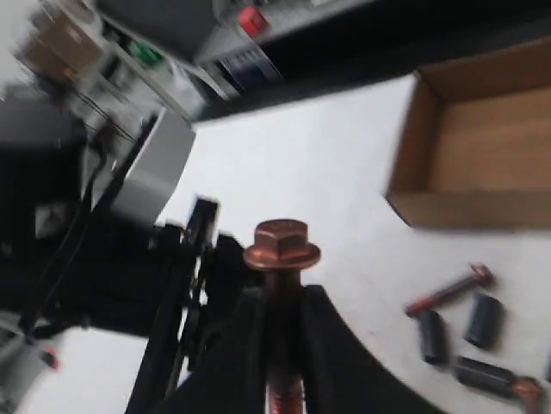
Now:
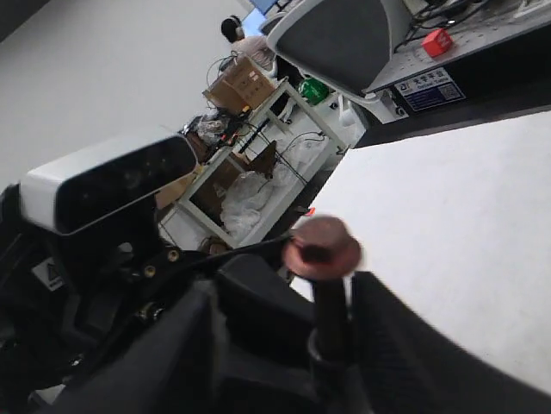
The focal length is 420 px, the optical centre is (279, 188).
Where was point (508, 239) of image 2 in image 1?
[307, 203]
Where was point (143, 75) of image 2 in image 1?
out of view
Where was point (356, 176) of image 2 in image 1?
[189, 151]
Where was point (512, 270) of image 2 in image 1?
[309, 228]
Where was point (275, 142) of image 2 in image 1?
[109, 111]
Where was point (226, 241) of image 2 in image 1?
hidden
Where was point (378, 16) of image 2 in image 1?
out of view
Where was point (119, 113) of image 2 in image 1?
out of view
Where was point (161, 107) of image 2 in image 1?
out of view
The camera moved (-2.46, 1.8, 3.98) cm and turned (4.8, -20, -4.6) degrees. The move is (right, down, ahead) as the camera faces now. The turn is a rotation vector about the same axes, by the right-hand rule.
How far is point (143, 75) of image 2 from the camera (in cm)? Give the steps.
Same point in image 1: out of view, so can't triangulate
Depth ~ 380.6 cm
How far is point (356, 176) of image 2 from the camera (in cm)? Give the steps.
Same point in image 1: (189, 151)
Lens distortion: small
Without the rotation = (189, 151) rotated by (-4.8, 20, 4.6) degrees = (339, 186)
Parallax in x = 339 - 356 = -17 px
Pixels from centre = 339 - 279 = 60 px
Depth = (focal length * move right - pixels from centre * move ahead) / parallax = (420 * (-2.46) - 60 * 3.98) / (-17) = (-1033.2 - 238.8) / (-17) = -1272 / (-17) = 74.8 cm
